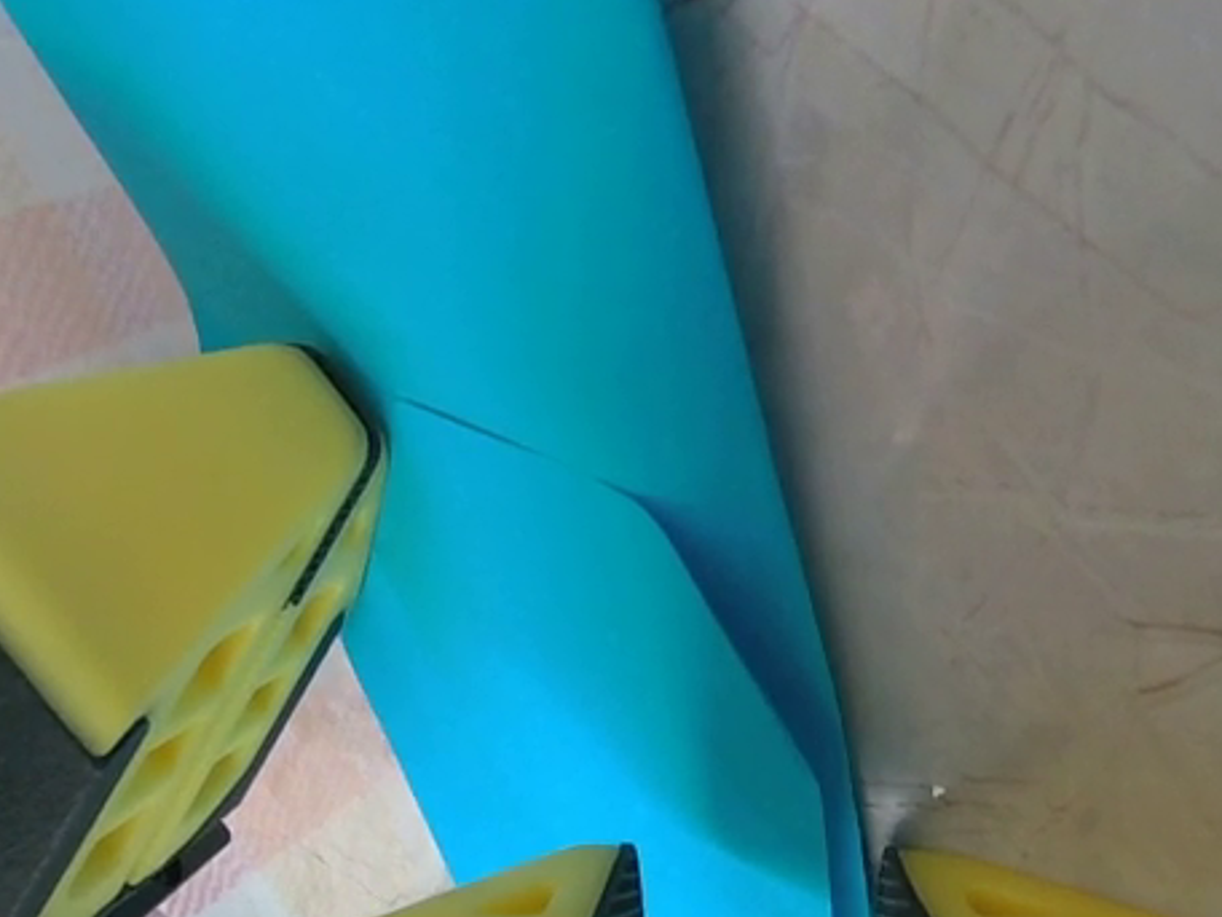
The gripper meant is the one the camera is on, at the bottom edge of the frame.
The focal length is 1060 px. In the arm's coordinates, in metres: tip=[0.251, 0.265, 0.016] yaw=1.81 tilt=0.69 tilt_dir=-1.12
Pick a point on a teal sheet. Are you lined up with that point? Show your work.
Teal sheet: at (371, 81)
Where the gripper would land if it went straight down: (805, 847)
Offset right in the image ≈ -0.042 m
Offset up in the image ≈ 0.063 m
Image right, in the arm's axes = (cos(yaw), sin(yaw)) = (cos(1.81), sin(1.81)) = (-0.237, 0.972)
Image up, in the arm's axes = (-sin(yaw), cos(yaw)) = (-0.972, -0.237)
Move = offset right × image right + offset up × image up = -0.042 × (-0.237, 0.972) + 0.063 × (-0.972, -0.237) = (-0.051, -0.056) m
New position = tip + move = (0.251, 0.265) + (-0.051, -0.056) = (0.200, 0.209) m
Distance to move = √((-0.051)² + (-0.056)²) = 0.076 m
Lined up (within 0.02 m)? 0.076 ≥ 0.02, so no
